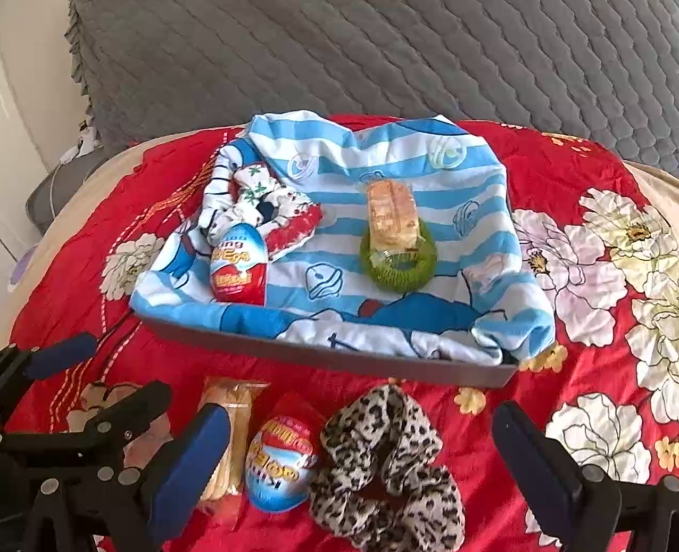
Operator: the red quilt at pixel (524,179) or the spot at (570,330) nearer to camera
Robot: The closer one is the spot at (570,330).
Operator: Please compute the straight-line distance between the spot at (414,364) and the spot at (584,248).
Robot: Around 217 mm.
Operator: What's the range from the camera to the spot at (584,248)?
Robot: Roughly 254 mm from the viewpoint.
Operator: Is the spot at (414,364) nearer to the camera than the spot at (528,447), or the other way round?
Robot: the spot at (528,447)
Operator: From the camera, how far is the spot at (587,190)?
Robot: 303 mm, roughly.
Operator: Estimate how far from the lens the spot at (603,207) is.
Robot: Looks like 279 mm.
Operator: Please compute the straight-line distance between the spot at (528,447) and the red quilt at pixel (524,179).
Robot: Around 358 mm, point to point.
